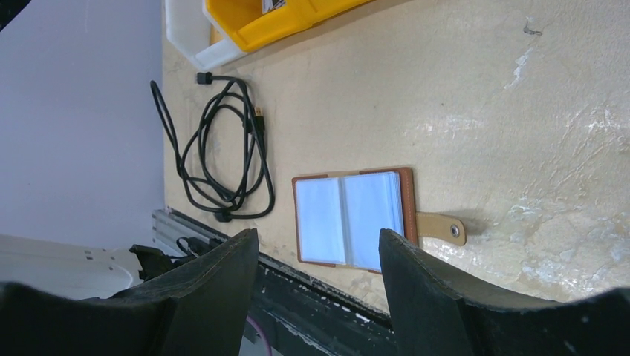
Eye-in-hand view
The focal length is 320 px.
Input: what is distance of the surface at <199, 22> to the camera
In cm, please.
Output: About 48.0 centimeters.
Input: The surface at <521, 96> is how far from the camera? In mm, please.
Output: The depth is 229 millimeters.
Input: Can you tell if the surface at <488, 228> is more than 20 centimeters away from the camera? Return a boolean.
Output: True
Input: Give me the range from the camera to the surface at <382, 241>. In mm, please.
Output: Depth: 138 millimeters.
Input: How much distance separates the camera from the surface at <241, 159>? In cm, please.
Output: Looks like 48.5 centimeters.
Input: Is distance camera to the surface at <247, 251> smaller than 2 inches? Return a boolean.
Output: False
